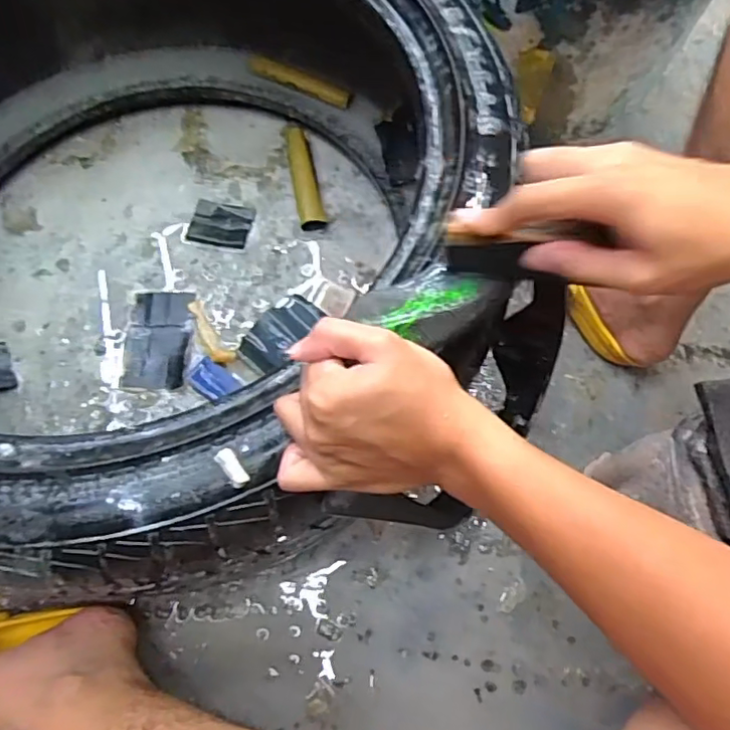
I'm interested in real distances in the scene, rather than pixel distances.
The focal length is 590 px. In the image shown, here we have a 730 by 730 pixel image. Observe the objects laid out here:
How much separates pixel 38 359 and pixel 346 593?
16.30 inches

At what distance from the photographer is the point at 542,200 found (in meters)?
0.290

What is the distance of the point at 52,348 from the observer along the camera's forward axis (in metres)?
0.647

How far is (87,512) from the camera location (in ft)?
1.126

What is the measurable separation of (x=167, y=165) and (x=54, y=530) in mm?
539

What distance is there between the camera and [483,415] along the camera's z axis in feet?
1.022

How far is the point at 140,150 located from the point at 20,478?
21.21 inches

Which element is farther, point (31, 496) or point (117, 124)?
point (117, 124)

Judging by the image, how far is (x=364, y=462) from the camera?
0.320m

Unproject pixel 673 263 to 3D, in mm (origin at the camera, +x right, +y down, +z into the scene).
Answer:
(144, -47, 275)

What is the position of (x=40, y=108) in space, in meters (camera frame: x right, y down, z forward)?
(-0.406, -0.322, 0.734)

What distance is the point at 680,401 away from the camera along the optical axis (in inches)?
25.05

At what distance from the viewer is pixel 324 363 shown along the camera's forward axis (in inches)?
12.40

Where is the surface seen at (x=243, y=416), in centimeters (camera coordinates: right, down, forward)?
(-7.5, 3.2, 36.3)

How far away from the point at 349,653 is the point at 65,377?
410 millimetres

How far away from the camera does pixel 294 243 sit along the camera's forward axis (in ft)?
2.318

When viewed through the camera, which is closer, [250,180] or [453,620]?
[453,620]

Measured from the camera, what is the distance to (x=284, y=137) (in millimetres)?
766

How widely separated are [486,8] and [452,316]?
0.413 metres

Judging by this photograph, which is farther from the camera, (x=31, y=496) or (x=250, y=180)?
(x=250, y=180)

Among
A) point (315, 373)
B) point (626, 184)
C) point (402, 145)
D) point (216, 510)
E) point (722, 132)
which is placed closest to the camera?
point (626, 184)

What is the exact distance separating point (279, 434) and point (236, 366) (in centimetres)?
28.9

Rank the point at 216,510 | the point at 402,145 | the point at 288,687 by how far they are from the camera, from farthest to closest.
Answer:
1. the point at 402,145
2. the point at 288,687
3. the point at 216,510
